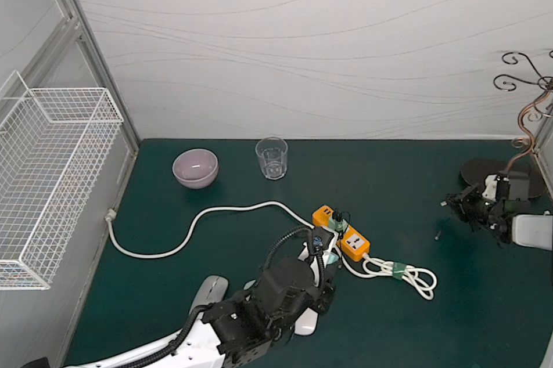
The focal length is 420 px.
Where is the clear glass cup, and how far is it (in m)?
(272, 152), 1.159 m
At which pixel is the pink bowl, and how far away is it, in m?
(195, 168), 1.130 m
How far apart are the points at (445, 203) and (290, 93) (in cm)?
49.5
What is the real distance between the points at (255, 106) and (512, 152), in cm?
67.8
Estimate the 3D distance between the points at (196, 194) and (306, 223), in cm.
31.1
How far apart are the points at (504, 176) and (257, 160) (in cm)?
60.3
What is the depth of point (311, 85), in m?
1.130
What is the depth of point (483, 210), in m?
0.921
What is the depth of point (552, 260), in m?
0.614
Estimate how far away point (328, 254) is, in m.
0.679
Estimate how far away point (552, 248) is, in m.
0.614
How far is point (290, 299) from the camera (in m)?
0.578
